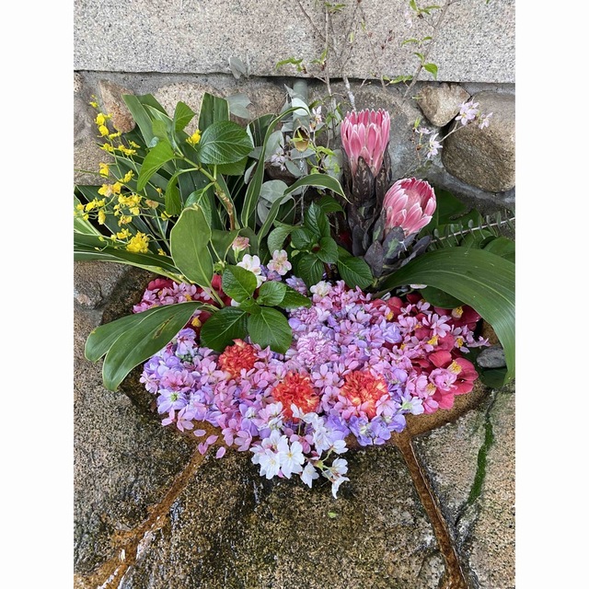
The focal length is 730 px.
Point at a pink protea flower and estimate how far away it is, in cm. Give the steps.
Location: (365, 137)
Edges: (366, 109), (373, 175)
Apparent size = √((373 − 366)² + (175 − 109)²) = 66 px
Real size ≈ 9.3 cm
Distance from the camera = focal length × real size ÷ apparent size = 730 × 9.3 ÷ 66 = 102.9 cm
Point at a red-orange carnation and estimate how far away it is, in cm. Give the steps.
Location: (363, 391)
Edges: (346, 375), (375, 401)
Apparent size = √((375 − 346)² + (401 − 375)²) = 39 px
Real size ≈ 5.4 cm
Distance from the camera = focal length × real size ÷ apparent size = 730 × 5.4 ÷ 39 = 101.1 cm
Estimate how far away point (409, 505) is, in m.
0.919
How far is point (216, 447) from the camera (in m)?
0.990
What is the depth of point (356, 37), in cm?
116.2
